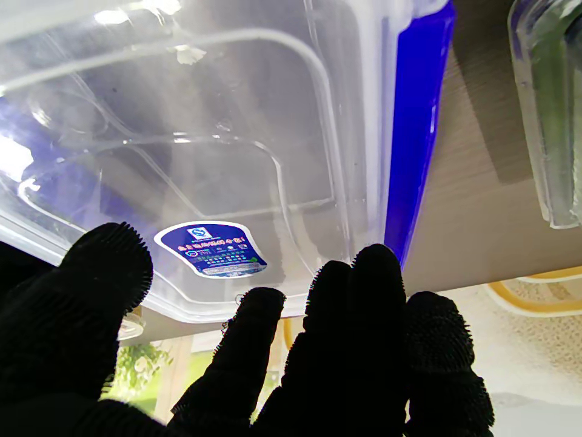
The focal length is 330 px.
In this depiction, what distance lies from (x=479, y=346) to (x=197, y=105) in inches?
15.57

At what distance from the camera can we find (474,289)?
41.0cm

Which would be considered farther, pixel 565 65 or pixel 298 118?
pixel 298 118

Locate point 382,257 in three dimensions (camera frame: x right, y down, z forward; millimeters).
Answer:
(30, 13, 111)

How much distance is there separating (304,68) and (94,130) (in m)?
0.113

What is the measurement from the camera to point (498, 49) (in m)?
0.137

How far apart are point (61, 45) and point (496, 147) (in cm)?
21.4

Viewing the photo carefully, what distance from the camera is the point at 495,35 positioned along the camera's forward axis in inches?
5.20

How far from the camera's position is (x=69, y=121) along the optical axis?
0.531 feet

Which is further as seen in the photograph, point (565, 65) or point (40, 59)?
point (40, 59)

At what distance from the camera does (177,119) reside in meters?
0.163

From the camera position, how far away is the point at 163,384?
0.604m

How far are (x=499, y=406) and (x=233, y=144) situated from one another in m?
0.376

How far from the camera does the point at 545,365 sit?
0.338 meters

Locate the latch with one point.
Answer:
[414, 121]

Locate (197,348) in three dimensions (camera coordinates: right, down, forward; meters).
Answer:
(-0.172, 0.238, 0.592)

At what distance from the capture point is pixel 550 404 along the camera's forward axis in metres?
0.320

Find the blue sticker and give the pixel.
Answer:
(210,249)

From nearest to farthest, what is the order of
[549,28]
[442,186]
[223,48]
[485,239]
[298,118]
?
[549,28] → [223,48] → [298,118] → [442,186] → [485,239]
